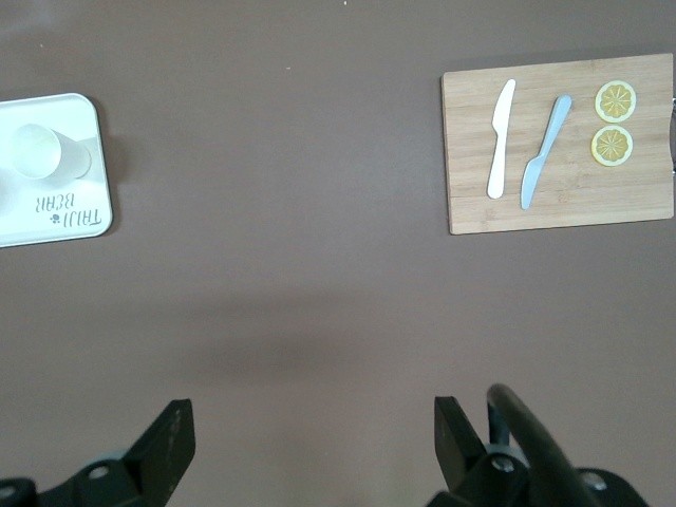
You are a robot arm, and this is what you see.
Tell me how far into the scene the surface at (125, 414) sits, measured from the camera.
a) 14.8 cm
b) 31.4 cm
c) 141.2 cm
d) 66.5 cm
d) 66.5 cm
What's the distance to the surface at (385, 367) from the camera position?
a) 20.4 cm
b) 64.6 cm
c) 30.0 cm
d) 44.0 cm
b) 64.6 cm
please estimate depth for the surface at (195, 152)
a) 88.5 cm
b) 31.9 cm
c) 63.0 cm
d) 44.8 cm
c) 63.0 cm
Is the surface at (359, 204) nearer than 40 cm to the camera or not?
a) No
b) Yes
a) No
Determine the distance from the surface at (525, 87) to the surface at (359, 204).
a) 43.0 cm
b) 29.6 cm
b) 29.6 cm
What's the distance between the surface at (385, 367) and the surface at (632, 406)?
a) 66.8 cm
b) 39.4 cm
b) 39.4 cm
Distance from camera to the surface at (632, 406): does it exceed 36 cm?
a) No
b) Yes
b) Yes
